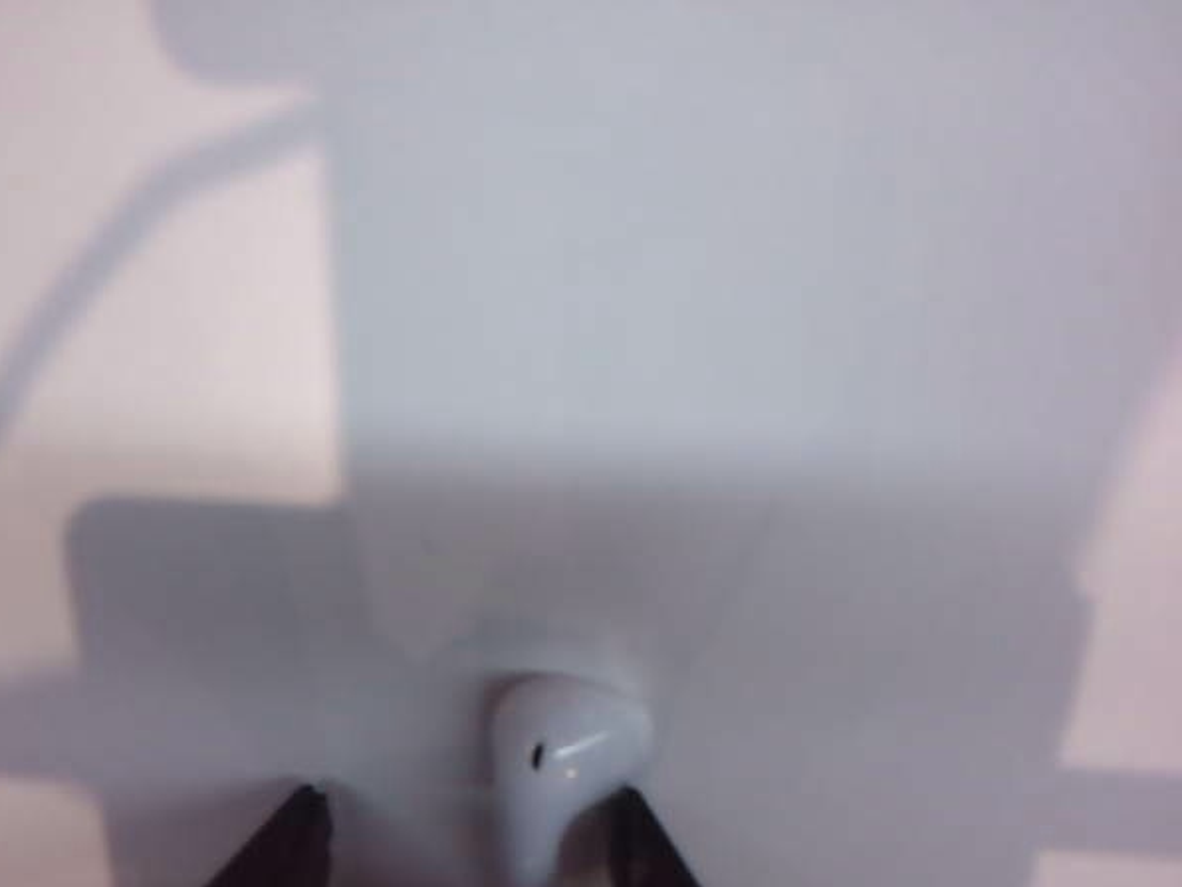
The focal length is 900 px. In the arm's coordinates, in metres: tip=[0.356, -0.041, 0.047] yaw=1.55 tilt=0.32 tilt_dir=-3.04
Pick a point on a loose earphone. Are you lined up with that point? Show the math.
Loose earphone: pixel (560, 766)
Spot straight below the gripper: (474, 824)
Gap right in the picture ≈ 0.010 m
Gap up in the picture ≈ 0.009 m
Picture right, in the arm's axes = (cos(yaw), sin(yaw)) = (cos(1.55), sin(1.55)) = (0.021, 1.000)
Picture up, in the arm's axes = (-sin(yaw), cos(yaw)) = (-1.000, 0.021)
Move = gap right · picture right + gap up · picture up = 0.010 · (0.021, 1.000) + 0.009 · (-1.000, 0.021) = (-0.009, 0.010) m
New position = tip + move = (0.356, -0.041) + (-0.009, 0.010) = (0.347, -0.031) m
Distance to move = √((-0.009)² + 0.010²) = 0.013 m
Lined up (within 0.02 m)? 0.013 < 0.02, so yes
